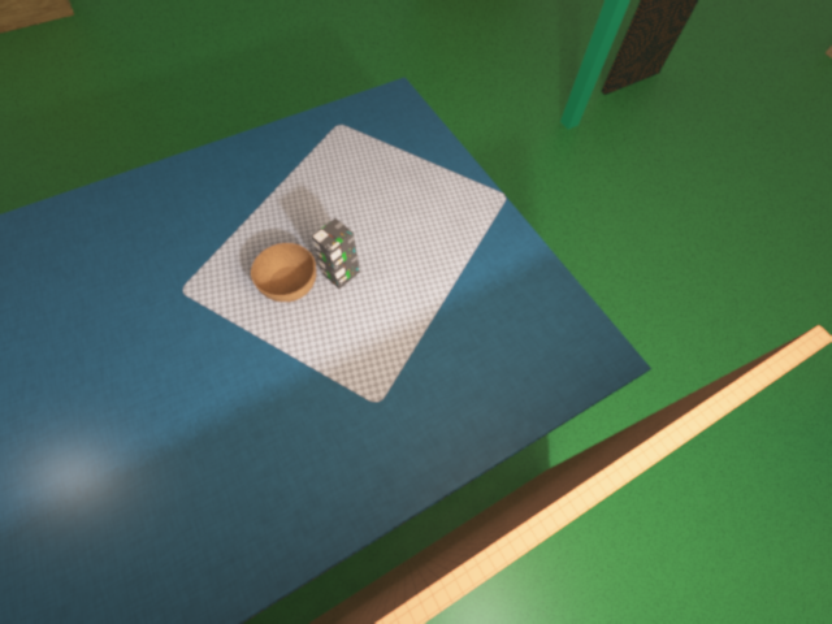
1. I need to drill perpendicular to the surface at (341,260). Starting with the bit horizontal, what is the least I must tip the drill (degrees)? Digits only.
0
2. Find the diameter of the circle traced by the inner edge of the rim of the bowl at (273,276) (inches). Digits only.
4.4
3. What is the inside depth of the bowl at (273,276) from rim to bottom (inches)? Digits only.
1.9
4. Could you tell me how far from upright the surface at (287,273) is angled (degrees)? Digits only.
89
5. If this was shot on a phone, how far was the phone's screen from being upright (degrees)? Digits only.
62
